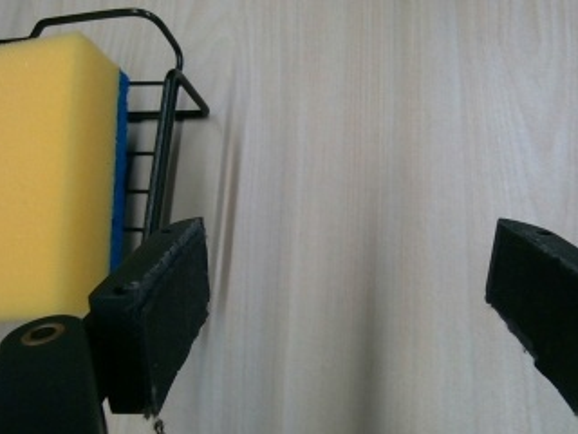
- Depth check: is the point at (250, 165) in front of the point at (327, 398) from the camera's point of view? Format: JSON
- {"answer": false}
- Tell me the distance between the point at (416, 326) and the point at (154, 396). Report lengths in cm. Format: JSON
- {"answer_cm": 13.0}
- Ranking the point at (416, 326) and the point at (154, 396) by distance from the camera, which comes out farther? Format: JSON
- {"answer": "point at (416, 326)"}
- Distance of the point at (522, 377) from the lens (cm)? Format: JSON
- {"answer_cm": 15.9}
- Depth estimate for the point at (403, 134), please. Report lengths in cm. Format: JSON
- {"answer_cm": 19.2}
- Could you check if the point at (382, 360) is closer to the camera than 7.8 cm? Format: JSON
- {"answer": false}
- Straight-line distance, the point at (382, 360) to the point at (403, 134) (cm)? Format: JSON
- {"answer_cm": 10.8}
